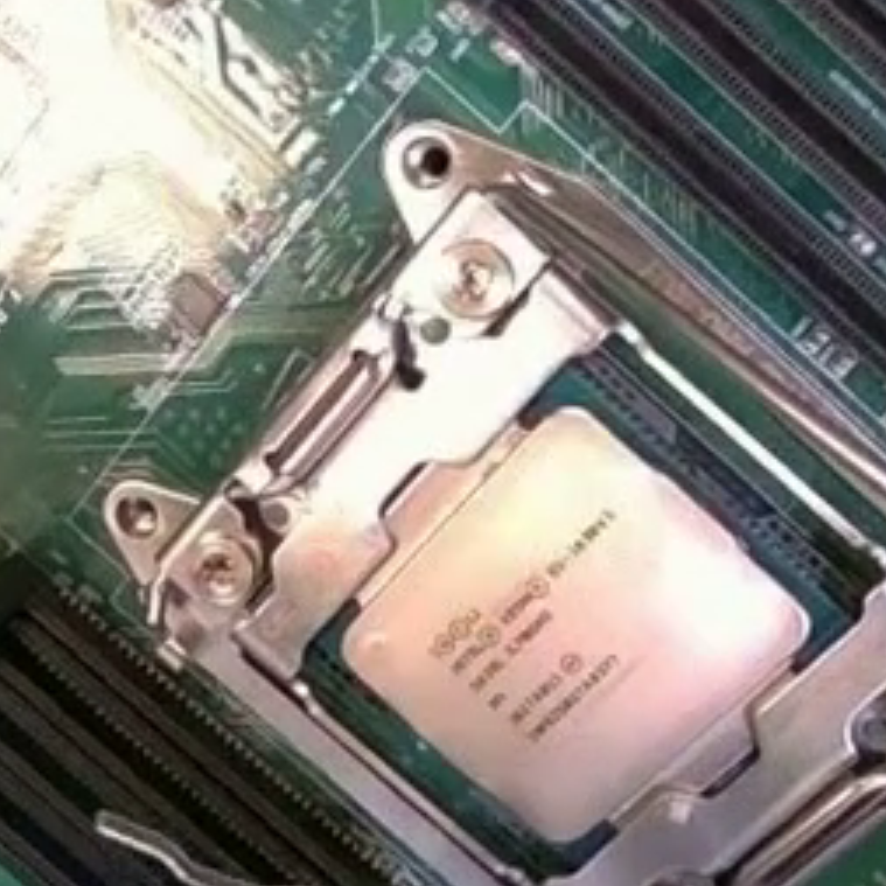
[request] Gust hitting the cpu on its centre-facing side: would it move right or left in the photo?
A. left B. right
[reply] B. right
[request] Which side of centre, right or left, is the only one the cpu is present in?
A. right B. left
[reply] A. right
